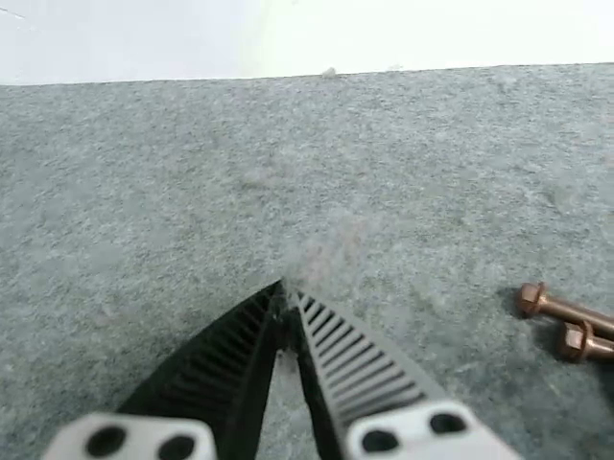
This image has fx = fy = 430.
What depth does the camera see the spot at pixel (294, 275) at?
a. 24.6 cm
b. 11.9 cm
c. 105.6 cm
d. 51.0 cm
a
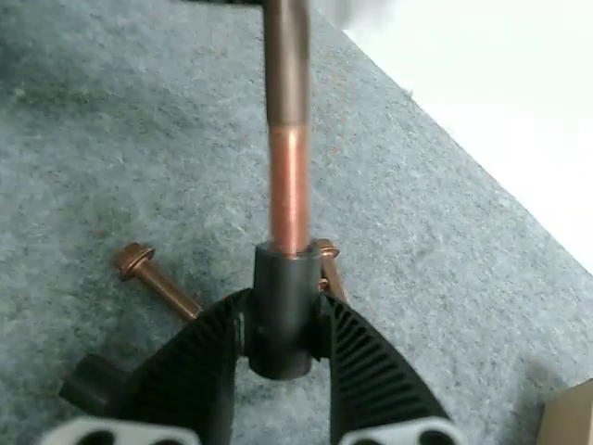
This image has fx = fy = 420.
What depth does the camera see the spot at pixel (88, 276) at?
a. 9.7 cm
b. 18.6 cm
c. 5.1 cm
b
